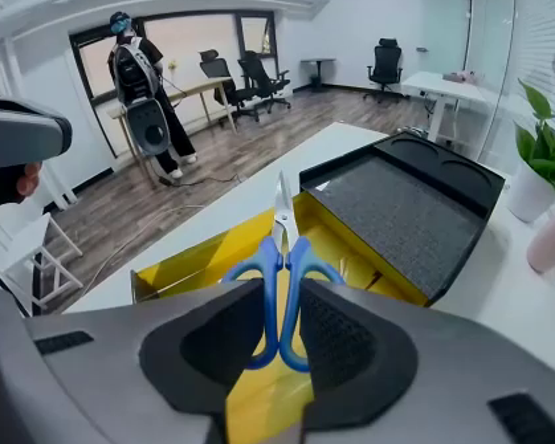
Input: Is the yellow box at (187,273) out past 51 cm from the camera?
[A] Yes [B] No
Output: B
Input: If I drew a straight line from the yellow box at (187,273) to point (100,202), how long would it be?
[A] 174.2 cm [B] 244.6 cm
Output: B
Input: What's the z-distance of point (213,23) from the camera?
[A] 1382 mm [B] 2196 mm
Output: B
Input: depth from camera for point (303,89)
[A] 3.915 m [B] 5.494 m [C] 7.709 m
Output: A
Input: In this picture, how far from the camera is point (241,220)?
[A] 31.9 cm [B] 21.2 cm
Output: A
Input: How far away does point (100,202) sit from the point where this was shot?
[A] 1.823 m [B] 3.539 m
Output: A
